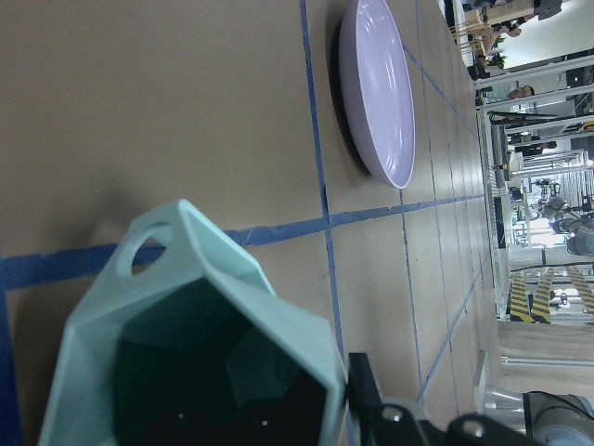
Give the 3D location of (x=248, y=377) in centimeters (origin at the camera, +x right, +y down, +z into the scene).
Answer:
(-2.3, 6.8, 19.2)

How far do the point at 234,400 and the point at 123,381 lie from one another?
0.061 meters

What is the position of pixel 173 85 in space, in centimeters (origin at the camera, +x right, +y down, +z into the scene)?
(-5.8, -6.4, 19.8)

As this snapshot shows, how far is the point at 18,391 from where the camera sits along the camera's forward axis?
0.416 ft

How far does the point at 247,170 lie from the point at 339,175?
13.9 centimetres

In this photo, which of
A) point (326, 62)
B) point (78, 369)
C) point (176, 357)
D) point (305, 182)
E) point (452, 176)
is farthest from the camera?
point (452, 176)

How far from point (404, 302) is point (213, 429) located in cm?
44.6

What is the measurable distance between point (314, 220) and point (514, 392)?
1.039 metres

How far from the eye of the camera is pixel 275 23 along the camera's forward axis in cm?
29.2

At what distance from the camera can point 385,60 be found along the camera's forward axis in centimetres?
50.1

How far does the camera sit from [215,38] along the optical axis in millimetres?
230

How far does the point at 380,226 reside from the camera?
46.4cm

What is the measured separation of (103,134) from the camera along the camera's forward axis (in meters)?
0.162

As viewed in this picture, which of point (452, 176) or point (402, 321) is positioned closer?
point (402, 321)

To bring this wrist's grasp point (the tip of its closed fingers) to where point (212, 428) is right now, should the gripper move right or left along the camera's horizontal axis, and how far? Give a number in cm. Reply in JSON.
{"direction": "left", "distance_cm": 3.4}

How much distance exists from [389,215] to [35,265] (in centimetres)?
40.9

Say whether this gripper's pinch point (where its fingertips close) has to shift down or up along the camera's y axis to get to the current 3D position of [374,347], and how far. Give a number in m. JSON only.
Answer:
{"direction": "down", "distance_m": 0.059}

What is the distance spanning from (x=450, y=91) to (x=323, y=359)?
1115 mm

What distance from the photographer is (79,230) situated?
0.491 ft

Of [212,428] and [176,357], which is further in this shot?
[176,357]

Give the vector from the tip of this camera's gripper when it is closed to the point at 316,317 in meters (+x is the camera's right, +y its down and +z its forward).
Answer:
(-0.006, -0.021, 0.011)

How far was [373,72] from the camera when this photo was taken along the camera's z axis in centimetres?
46.8

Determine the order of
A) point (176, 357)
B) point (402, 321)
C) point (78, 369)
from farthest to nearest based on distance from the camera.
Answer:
1. point (402, 321)
2. point (176, 357)
3. point (78, 369)

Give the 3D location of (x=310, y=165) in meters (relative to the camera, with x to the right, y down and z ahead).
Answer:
(0.008, -0.044, 0.322)

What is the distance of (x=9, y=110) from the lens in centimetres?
13.2

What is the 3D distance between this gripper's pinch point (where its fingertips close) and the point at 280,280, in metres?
0.113
